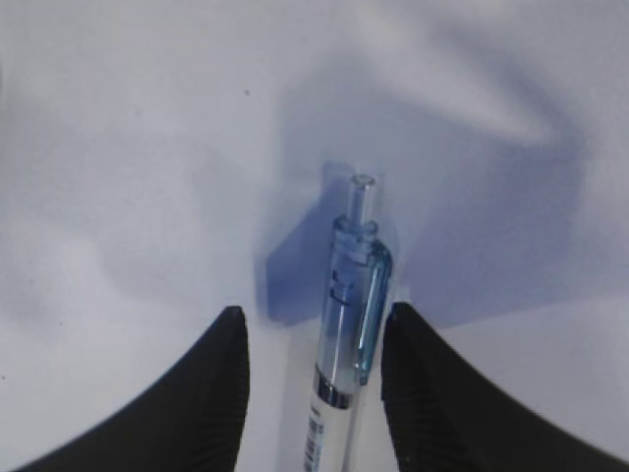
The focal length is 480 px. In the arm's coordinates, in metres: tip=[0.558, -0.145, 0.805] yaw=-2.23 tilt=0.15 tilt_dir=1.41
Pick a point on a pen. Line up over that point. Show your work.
Pen: pixel (349, 325)
Where the gripper would land: (315, 296)
Error right in the image ≈ 0.009 m
Error up in the image ≈ -0.002 m
Image right, in the arm's axes = (cos(yaw), sin(yaw)) = (cos(-2.23), sin(-2.23)) = (-0.612, -0.790)
Image up, in the arm's axes = (-sin(yaw), cos(yaw)) = (0.790, -0.612)
Move = error right · image right + error up · image up = 0.009 · (-0.612, -0.790) + (-0.002) · (0.790, -0.612) = (-0.007, -0.006) m
Goal = tip + move = (0.558, -0.145) + (-0.007, -0.006) = (0.551, -0.151) m
Distance to move = √((-0.007)² + (-0.006)²) = 0.009 m
Already lined up (within 0.02 m)? 0.009 < 0.02, so yes
